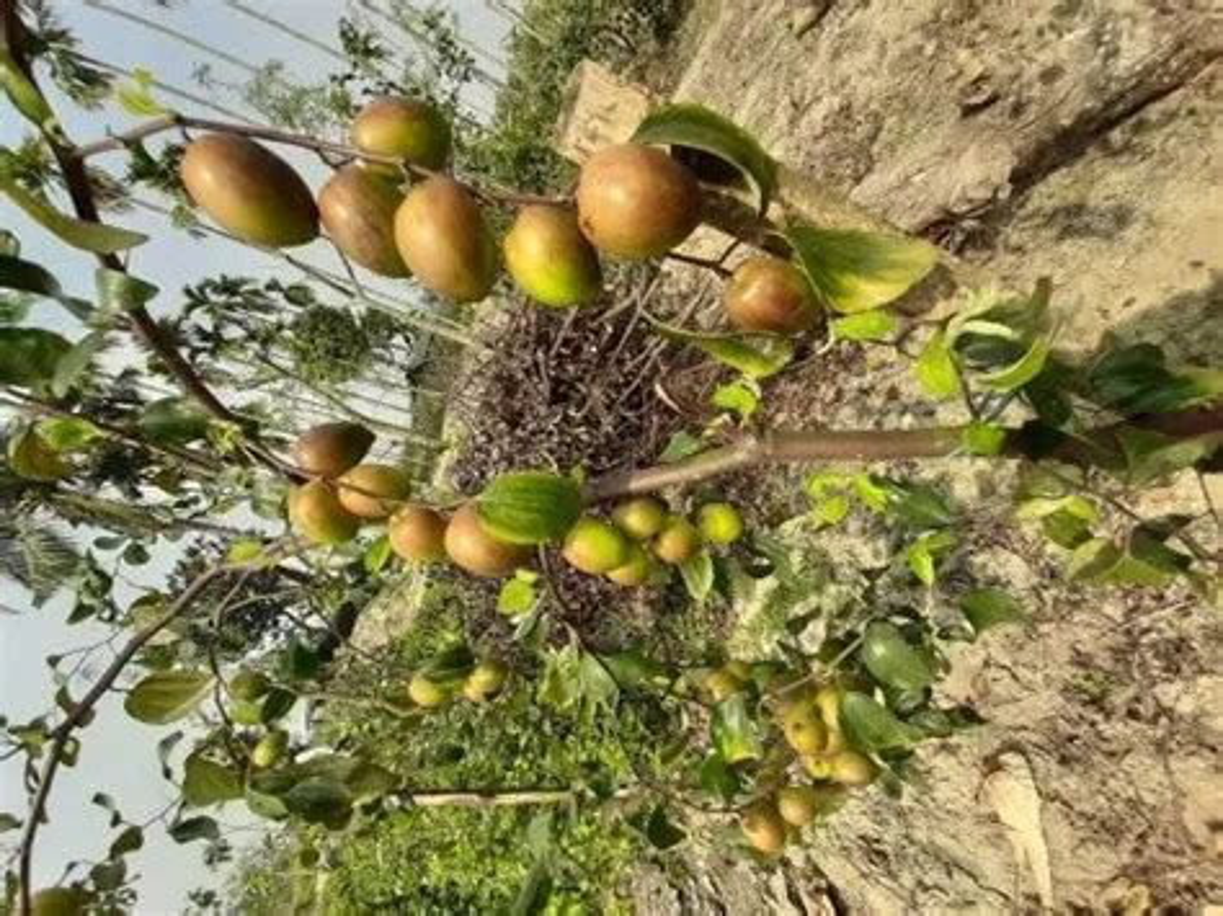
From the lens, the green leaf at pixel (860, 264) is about 34.9 centimetres away.
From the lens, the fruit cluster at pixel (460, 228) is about 32.9 centimetres away.
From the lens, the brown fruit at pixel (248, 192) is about 33.6 centimetres away.
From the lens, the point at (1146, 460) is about 39.9 centimetres away.
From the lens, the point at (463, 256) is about 33.3 centimetres away.
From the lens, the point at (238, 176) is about 33.5 centimetres away.
